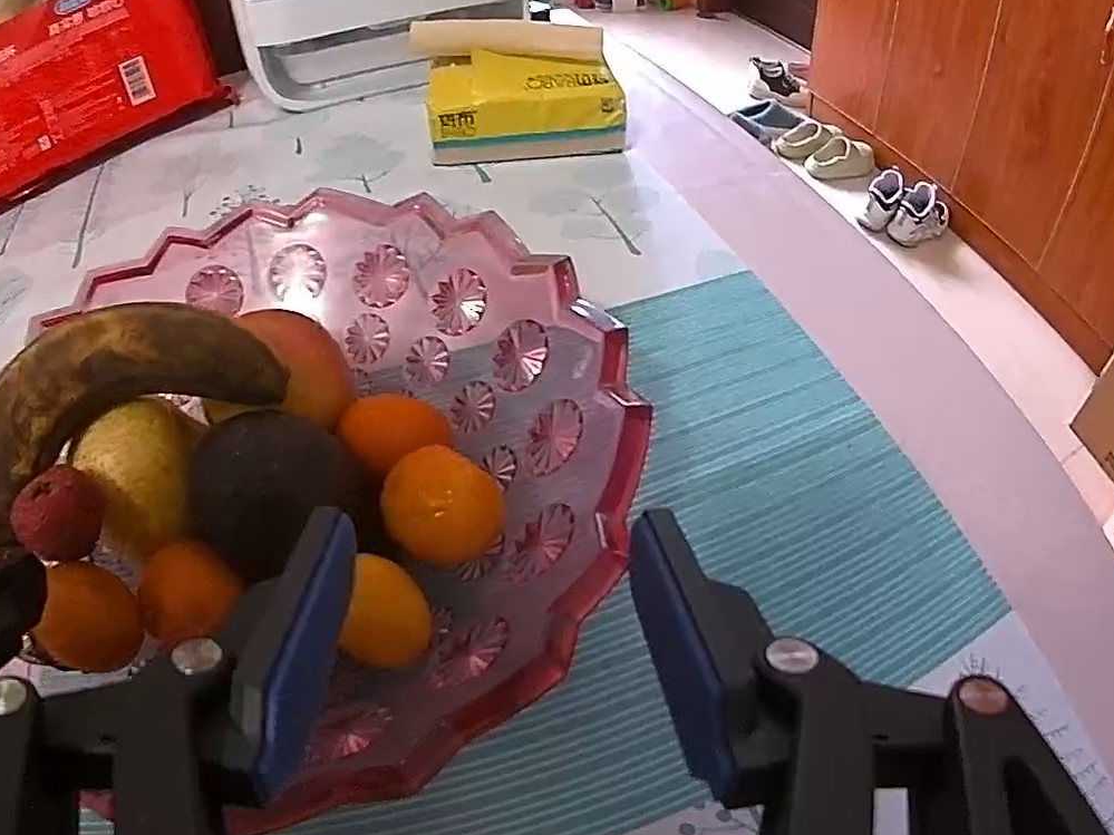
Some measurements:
Q: How big is the yellow tissue pack at x=491, y=104 along its longest side?
A: Roughly 13.3 cm
Q: Which one is more distant from the lens: the yellow tissue pack at x=491, y=104 or the brown banana?
A: The yellow tissue pack
